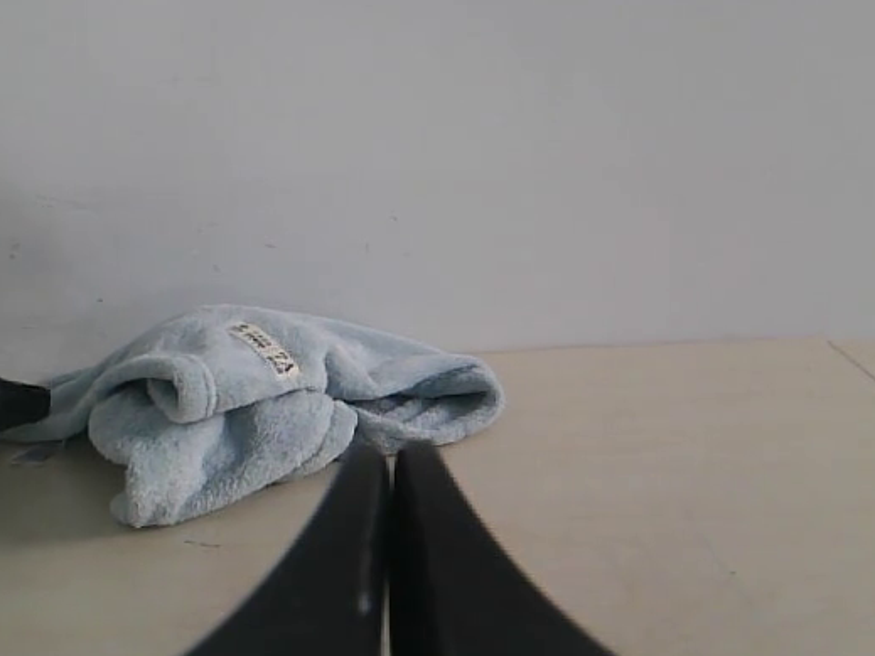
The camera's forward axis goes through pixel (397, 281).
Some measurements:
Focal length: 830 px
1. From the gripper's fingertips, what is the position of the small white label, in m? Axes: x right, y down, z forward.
(-0.089, 0.004, 0.405)
